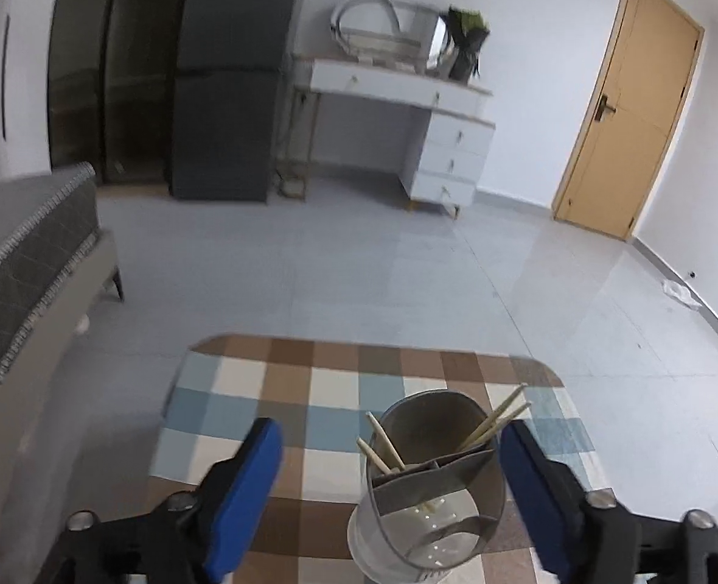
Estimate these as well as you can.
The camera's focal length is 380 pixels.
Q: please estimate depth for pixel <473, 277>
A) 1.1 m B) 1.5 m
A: B
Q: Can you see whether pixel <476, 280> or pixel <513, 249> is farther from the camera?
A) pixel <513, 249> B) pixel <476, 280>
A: A
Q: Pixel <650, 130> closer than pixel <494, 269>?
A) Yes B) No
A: B
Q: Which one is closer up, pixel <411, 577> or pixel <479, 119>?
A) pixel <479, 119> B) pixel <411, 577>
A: B
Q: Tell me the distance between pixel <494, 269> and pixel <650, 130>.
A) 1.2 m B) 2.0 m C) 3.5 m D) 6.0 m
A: B
